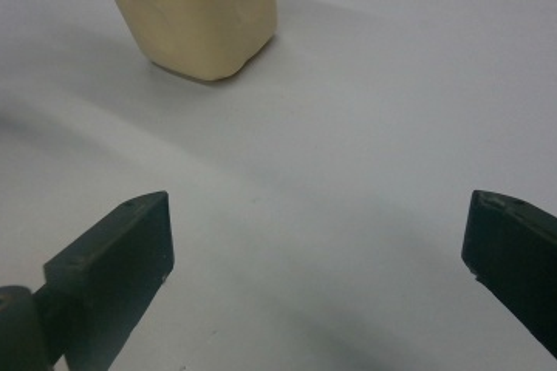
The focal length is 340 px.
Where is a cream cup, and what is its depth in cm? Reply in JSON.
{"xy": [198, 34], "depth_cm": 19.2}
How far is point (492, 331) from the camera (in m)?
0.129
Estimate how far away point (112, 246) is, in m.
0.069
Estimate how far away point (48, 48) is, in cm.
27.4
